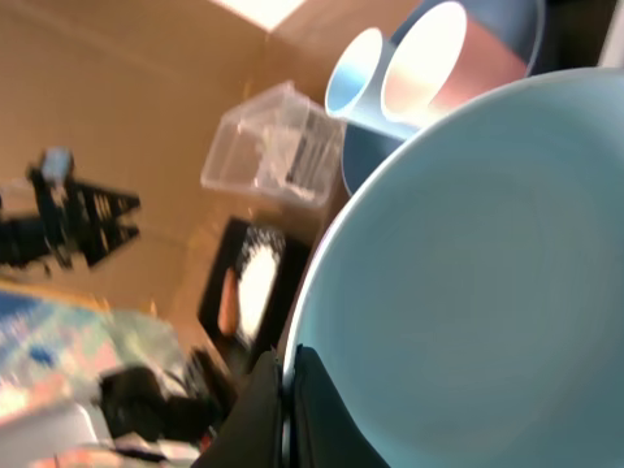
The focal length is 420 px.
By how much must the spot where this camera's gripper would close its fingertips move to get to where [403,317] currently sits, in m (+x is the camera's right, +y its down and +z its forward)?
(0.035, -0.009, 0.036)

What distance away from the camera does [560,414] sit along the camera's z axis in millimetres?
142

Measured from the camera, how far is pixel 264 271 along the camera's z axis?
24.40 inches

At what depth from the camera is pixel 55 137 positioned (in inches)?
35.76

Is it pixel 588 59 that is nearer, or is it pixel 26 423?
pixel 588 59

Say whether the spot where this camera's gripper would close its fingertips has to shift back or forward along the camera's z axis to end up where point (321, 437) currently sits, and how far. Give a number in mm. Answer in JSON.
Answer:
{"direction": "back", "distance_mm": 34}

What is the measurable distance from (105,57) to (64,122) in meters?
0.177

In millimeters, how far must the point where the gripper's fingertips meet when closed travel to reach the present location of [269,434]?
32

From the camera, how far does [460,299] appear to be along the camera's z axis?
0.442 feet

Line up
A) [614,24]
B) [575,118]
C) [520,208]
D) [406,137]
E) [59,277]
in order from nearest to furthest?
1. [575,118]
2. [520,208]
3. [614,24]
4. [406,137]
5. [59,277]

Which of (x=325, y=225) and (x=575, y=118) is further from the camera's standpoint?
(x=325, y=225)

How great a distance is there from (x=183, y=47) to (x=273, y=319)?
0.799 meters

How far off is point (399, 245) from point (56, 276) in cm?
104.6

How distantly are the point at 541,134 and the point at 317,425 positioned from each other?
0.308 feet

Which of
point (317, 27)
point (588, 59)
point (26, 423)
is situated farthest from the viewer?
point (317, 27)

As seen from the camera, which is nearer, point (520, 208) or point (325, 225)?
point (520, 208)

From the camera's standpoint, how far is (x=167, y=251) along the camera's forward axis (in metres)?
1.060

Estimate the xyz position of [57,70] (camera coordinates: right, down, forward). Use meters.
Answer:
(-0.565, -0.363, 0.888)

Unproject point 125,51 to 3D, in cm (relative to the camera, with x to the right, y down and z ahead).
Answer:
(-43.4, -42.6, 94.3)

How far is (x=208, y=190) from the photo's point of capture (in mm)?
1084

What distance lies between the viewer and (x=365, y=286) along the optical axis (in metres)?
0.123

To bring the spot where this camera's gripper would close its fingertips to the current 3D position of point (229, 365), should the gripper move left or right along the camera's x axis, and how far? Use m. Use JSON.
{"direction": "left", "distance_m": 0.103}

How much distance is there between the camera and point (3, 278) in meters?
0.910

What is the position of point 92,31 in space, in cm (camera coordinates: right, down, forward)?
(-49.3, -45.6, 90.5)

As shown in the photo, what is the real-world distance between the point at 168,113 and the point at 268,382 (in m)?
1.045

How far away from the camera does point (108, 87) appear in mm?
939

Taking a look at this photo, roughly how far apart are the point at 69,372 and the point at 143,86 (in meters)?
0.729
